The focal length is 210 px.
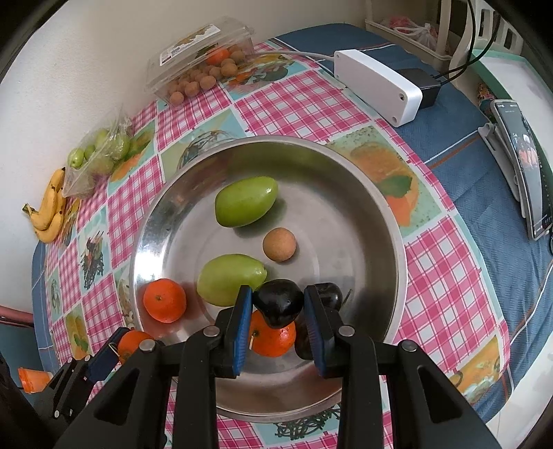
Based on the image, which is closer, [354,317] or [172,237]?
[354,317]

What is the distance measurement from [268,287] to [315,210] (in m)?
0.083

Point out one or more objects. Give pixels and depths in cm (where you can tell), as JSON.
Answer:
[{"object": "stand", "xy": [503, 156]}, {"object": "bowl", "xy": [363, 207], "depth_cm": 14.1}]

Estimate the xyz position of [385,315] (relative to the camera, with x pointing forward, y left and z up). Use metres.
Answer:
(0.115, -0.070, -0.049)

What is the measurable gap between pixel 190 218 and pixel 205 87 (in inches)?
8.82

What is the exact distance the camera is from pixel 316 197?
169 millimetres

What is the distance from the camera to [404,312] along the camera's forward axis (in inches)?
5.20

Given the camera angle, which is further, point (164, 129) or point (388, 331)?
point (164, 129)

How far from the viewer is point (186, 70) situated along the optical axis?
0.663 ft

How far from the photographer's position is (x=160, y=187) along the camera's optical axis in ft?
0.741

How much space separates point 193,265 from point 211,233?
35 millimetres

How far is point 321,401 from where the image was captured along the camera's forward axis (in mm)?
104

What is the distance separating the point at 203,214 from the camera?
0.640 ft

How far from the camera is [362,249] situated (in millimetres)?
147

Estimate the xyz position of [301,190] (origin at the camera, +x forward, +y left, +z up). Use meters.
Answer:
(0.175, -0.022, 0.039)

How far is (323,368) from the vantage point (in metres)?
0.064

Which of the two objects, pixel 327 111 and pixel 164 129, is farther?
pixel 164 129

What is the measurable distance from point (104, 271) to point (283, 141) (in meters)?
0.282
